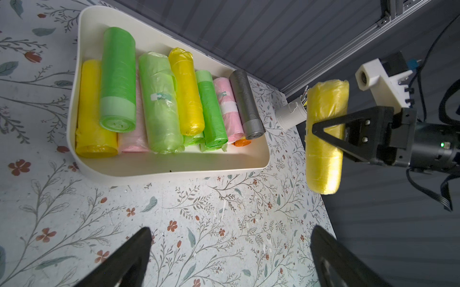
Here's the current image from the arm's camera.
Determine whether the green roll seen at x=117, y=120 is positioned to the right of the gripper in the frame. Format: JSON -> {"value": false}
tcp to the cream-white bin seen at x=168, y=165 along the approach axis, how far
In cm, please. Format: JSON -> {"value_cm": 18.0}
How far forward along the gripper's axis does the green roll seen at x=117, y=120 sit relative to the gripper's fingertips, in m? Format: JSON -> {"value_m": 0.131}
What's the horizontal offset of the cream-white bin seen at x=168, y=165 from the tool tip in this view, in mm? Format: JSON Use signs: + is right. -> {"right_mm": -110}
